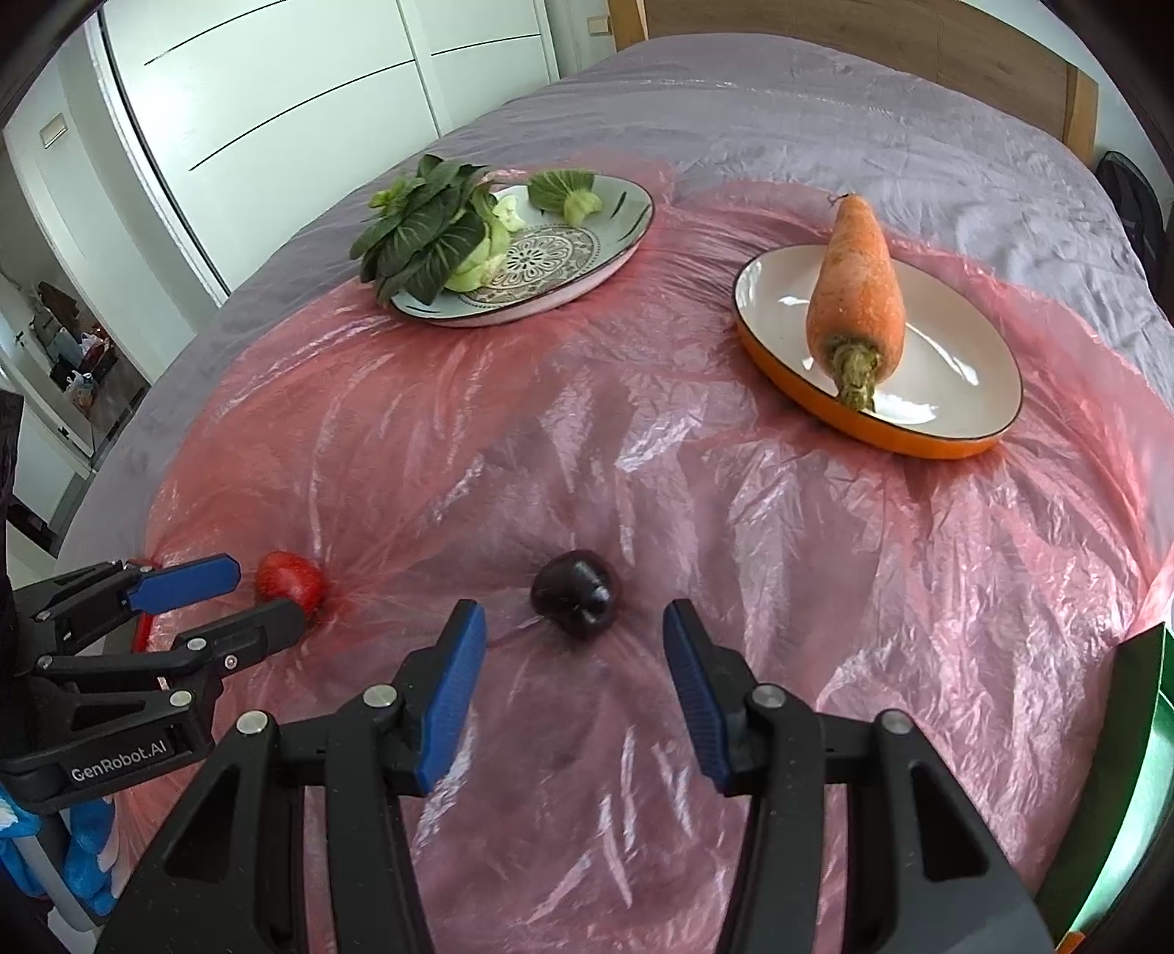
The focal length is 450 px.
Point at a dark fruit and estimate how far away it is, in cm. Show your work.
Position in the image: (577, 588)
Endpoints: (544, 567), (615, 617)
Size in the image = √((615 − 544)² + (617 − 567)²) = 87 px
True size ≈ 2.7 cm
Depth = focal length × true size ÷ size in the image = 450 × 2.7 ÷ 87 = 14.0 cm
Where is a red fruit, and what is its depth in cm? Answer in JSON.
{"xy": [283, 574], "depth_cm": 15.2}
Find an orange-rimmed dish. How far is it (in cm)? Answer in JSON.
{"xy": [952, 395], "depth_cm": 15.5}
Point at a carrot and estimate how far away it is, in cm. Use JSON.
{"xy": [858, 310], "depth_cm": 14.9}
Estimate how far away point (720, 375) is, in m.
0.190
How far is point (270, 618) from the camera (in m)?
0.129
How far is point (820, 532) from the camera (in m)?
0.136
